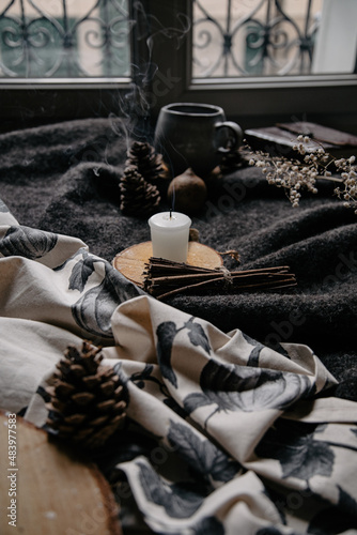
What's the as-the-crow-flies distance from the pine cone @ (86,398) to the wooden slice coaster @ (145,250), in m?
0.250 m.
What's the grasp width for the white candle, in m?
0.037 m.
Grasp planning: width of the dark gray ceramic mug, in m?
0.107 m.
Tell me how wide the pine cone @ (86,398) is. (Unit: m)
0.056 m.
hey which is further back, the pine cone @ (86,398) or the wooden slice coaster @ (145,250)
The wooden slice coaster.
